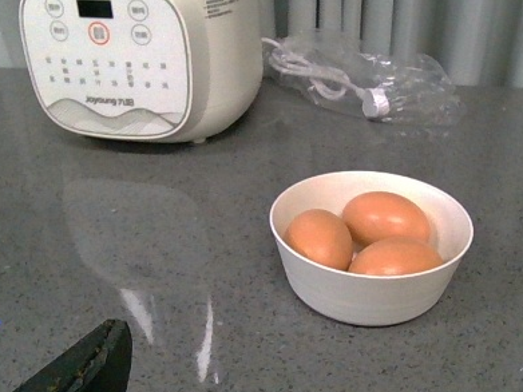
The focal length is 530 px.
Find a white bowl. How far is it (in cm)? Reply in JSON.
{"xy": [371, 301], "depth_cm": 27.8}
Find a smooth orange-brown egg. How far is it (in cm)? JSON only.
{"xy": [375, 216], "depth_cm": 33.4}
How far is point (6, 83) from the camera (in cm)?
70.0
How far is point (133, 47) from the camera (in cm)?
43.4
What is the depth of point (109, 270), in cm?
34.5
